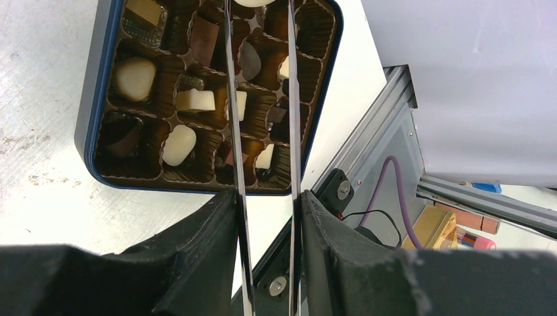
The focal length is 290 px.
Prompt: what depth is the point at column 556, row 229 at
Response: approx. 18.6 in

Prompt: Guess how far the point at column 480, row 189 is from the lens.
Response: approx. 24.0 in

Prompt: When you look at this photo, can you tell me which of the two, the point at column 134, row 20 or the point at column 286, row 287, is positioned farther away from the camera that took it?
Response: the point at column 286, row 287

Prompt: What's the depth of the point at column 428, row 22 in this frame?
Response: approx. 15.4 in

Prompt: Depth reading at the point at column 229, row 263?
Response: approx. 4.7 in

